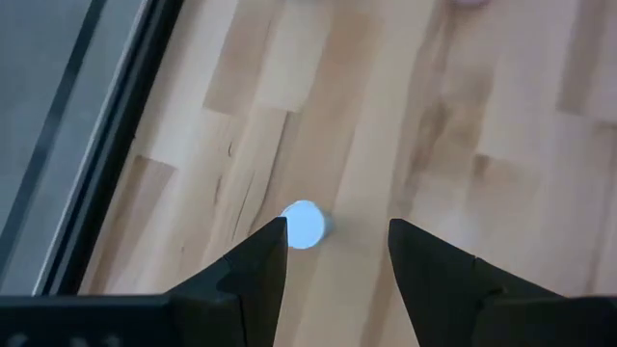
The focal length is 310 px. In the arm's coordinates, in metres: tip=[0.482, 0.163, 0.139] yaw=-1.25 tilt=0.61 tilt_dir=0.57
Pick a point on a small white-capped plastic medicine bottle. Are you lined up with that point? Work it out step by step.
Small white-capped plastic medicine bottle: pixel (306, 224)
Where the gripper would land if lowered vertically: (355, 242)
Offset right in the picture ≈ -0.024 m
Offset up in the picture ≈ 0.009 m
Picture right, in the arm's axes = (cos(yaw), sin(yaw)) = (cos(-1.25), sin(-1.25)) = (0.315, -0.949)
Picture up, in the arm's axes = (-sin(yaw), cos(yaw)) = (0.949, 0.315)
Move = offset right × picture right + offset up × picture up = -0.024 × (0.315, -0.949) + 0.009 × (0.949, 0.315) = (0.001, 0.026) m
Target = tip + move = (0.482, 0.163) + (0.001, 0.026) = (0.483, 0.189) m
Length of the move = √(0.001² + 0.026²) = 0.026 m
Lined up (within 0.02 m)? 0.026 ≥ 0.02, so no
